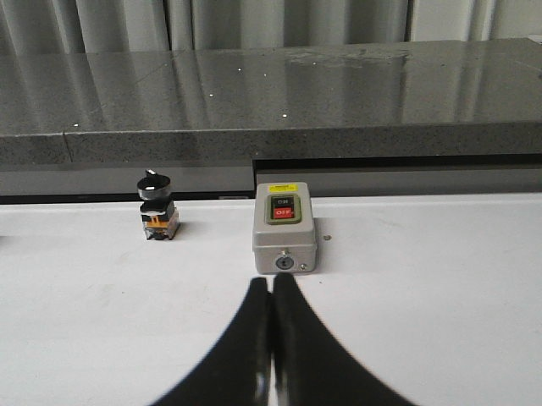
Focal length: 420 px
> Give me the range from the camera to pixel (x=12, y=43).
1.061 meters.
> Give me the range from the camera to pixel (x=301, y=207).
0.410 meters.
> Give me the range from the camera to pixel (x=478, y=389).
0.283 meters.
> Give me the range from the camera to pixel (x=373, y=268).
0.403 meters.
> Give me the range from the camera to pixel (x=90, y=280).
0.405 meters.
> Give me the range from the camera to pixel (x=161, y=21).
1.000 meters.
